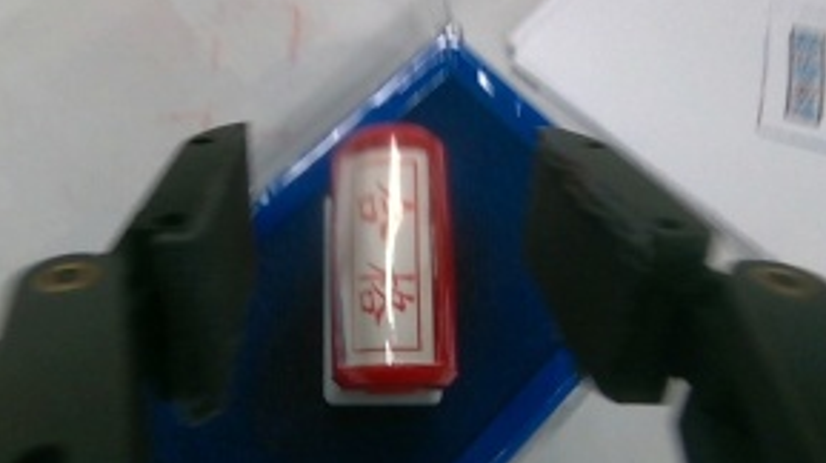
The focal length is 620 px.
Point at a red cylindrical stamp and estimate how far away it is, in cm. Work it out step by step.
Position in the image: (392, 238)
Edges: (392, 124), (392, 390)
Apparent span = 390 − 124 = 266 px
Actual span ≈ 4.6 cm
Distance = focal length × actual span ÷ apparent span = 620 × 4.6 ÷ 266 = 10.7 cm
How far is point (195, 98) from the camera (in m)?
0.174
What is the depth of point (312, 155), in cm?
15.2
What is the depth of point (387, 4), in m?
0.183
